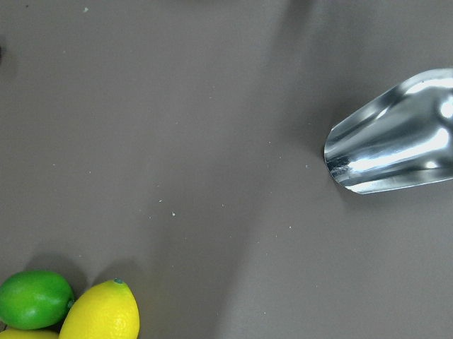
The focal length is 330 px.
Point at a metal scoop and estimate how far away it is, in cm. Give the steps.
Pixel: (392, 145)
Edges: (385, 92), (401, 188)
Size in pixels = sqrt((401 - 385)^2 + (188 - 92)^2) = 97 px
Physical size: about 9.3 cm
Distance = focal length * physical size / size in pixels = 330 * 9.3 / 97 = 31.6 cm
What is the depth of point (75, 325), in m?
0.281
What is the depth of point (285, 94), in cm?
33.8
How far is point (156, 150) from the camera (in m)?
0.345
